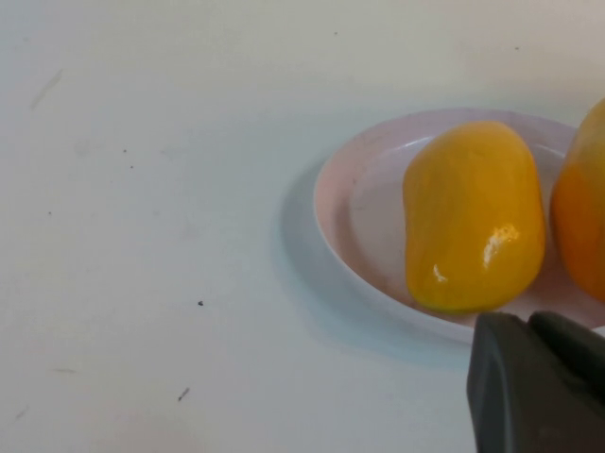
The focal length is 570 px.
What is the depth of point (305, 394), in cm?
24.7
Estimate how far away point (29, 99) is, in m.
0.458
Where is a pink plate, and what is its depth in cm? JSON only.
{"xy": [357, 188], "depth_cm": 34.9}
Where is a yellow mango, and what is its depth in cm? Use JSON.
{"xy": [475, 235], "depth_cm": 24.2}
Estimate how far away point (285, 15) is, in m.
0.566
